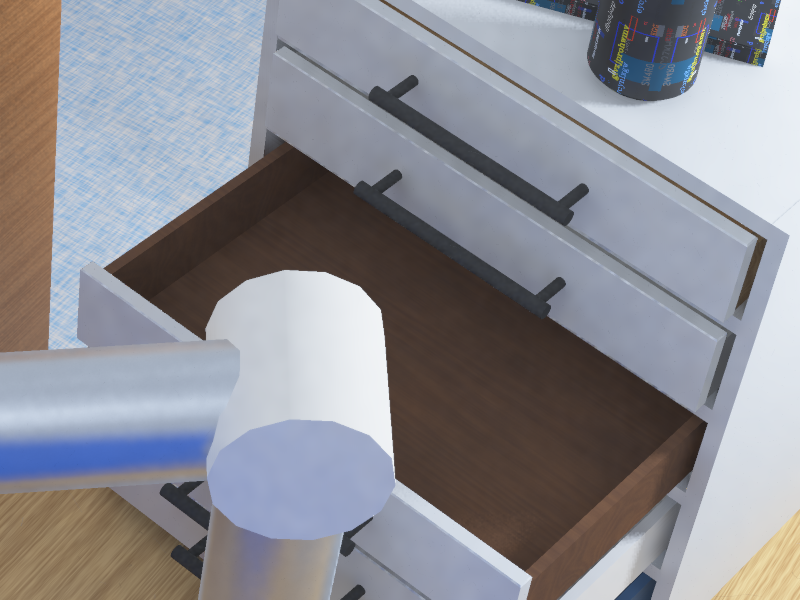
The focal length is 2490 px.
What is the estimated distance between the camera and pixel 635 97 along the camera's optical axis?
1580 mm

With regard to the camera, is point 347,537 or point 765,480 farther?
point 765,480

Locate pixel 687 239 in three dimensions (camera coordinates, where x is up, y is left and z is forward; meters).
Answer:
(0.038, -0.180, 1.560)

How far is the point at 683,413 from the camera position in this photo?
1752 millimetres

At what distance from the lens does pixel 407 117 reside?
1.620 meters

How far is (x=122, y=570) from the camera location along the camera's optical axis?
1.831m

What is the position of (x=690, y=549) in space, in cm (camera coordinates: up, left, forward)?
(-17.5, -20.4, 174.6)

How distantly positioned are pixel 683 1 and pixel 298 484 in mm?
404

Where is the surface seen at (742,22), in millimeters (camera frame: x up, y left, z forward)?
(182, -225, 1638)

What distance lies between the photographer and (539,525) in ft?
5.459

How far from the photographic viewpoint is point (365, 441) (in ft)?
4.346

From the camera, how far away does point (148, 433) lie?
1.337 m

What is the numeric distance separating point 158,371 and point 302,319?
0.274 feet

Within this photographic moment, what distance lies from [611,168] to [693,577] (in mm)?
371

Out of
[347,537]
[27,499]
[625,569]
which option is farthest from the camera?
[27,499]

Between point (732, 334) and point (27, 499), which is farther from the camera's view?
point (27, 499)

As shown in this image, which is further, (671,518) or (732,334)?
(671,518)

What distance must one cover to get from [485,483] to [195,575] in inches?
9.20

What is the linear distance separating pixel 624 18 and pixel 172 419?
16.17 inches

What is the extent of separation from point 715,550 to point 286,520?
529 millimetres

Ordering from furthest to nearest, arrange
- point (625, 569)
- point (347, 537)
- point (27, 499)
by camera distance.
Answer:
point (27, 499) → point (625, 569) → point (347, 537)

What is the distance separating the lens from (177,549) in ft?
5.837

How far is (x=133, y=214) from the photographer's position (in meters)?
2.980
